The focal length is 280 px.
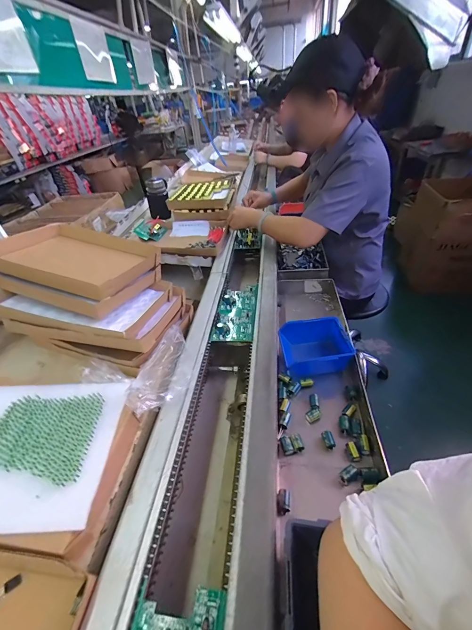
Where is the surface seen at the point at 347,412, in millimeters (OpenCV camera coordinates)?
(198, 173, 493)

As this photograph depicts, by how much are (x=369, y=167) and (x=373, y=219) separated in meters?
0.176

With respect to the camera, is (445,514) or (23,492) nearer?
(445,514)

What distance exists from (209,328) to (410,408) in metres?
1.195

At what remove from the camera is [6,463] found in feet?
1.297

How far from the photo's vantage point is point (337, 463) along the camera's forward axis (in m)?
0.442

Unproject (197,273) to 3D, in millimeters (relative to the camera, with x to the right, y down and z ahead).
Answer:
(-137, -147, 978)

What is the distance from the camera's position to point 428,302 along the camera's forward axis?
165.3 cm

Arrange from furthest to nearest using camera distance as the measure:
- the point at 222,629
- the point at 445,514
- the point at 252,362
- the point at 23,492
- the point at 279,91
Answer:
the point at 279,91, the point at 252,362, the point at 23,492, the point at 222,629, the point at 445,514

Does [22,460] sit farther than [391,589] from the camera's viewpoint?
Yes

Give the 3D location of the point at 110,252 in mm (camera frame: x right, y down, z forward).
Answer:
(-330, -165, 730)

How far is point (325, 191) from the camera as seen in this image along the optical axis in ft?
2.556

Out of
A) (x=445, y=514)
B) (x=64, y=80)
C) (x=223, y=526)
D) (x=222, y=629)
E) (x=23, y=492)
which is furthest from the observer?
(x=64, y=80)

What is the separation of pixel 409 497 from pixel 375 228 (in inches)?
34.84

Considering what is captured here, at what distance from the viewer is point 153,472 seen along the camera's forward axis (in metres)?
0.403

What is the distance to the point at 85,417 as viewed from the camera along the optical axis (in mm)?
451

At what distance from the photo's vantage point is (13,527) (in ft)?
1.106

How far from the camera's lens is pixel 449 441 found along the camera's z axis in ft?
3.945

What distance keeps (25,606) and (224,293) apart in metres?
0.626

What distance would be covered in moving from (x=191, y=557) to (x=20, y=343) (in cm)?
57.8

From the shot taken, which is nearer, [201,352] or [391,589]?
[391,589]

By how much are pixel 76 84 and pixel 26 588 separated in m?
1.892

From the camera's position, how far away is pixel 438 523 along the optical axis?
8.46 inches
